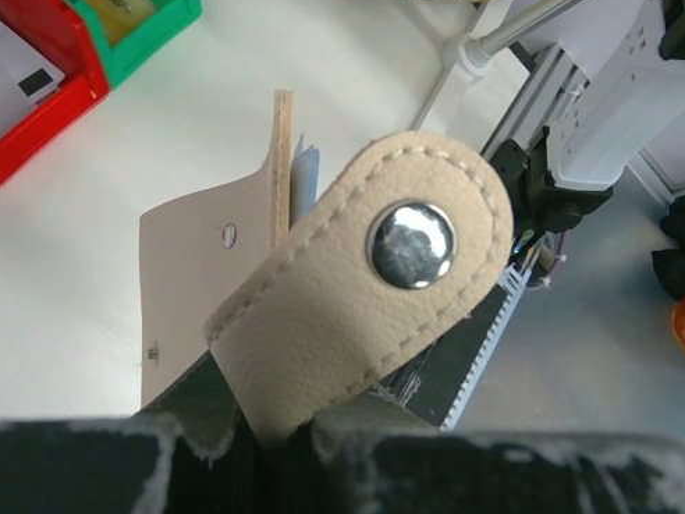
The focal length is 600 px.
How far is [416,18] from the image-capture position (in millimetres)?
708

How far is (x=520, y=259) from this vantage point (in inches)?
27.90

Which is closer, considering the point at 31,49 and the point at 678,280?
the point at 31,49

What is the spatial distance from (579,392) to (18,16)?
2.221 feet

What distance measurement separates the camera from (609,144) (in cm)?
50.4

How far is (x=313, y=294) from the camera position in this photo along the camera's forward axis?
0.244 ft

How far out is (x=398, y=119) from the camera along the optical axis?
2.153ft

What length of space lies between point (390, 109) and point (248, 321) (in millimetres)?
605

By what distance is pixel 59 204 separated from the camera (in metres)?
0.445

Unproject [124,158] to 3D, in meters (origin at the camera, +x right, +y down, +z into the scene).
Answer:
(-0.180, -0.082, 0.480)

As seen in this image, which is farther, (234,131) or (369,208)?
(234,131)

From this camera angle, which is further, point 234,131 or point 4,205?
point 234,131

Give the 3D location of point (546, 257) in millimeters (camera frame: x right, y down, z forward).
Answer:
(236, -1, 726)

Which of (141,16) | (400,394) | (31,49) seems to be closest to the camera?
(31,49)

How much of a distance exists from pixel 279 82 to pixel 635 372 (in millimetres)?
558

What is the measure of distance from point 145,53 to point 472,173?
48.0 centimetres

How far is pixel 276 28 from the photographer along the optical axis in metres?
0.592

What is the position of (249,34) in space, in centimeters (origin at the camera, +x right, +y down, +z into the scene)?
(-9.1, -21.8, 57.4)

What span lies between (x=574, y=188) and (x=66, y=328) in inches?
18.00

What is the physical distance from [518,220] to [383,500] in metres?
0.645

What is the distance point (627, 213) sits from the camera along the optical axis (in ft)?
2.770

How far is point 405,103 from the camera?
66.7cm

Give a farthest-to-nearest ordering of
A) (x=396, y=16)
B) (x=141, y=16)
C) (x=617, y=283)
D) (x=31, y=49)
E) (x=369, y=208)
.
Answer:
(x=617, y=283) → (x=396, y=16) → (x=141, y=16) → (x=31, y=49) → (x=369, y=208)
